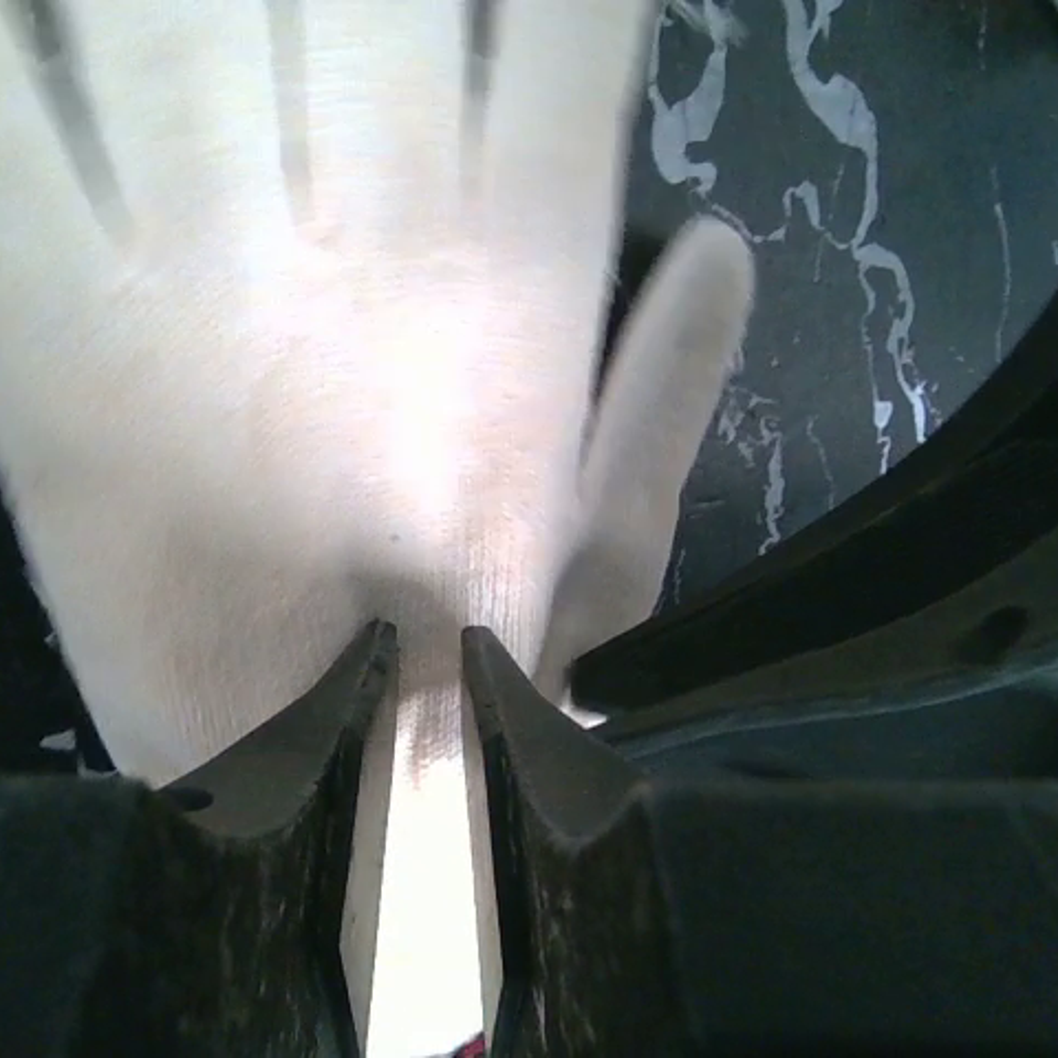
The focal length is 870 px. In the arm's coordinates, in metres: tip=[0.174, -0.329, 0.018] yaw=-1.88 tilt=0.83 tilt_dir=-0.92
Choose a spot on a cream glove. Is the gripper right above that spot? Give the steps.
Cream glove: pixel (267, 309)
Going straight down, the gripper lands at: (417, 639)
Offset right in the picture ≈ -0.025 m
Offset up in the picture ≈ 0.056 m
Picture right, in the arm's axes = (cos(yaw), sin(yaw)) = (cos(-1.88), sin(-1.88)) = (-0.304, -0.953)
Picture up, in the arm's axes = (-sin(yaw), cos(yaw)) = (0.953, -0.304)
Move = offset right * picture right + offset up * picture up = -0.025 * (-0.304, -0.953) + 0.056 * (0.953, -0.304) = (0.061, 0.007) m
New position = tip + move = (0.174, -0.329) + (0.061, 0.007) = (0.235, -0.322) m
Distance to move = sqrt(0.061^2 + 0.007^2) = 0.061 m
Lined up (within 0.02 m)? 0.061 >= 0.02, so no
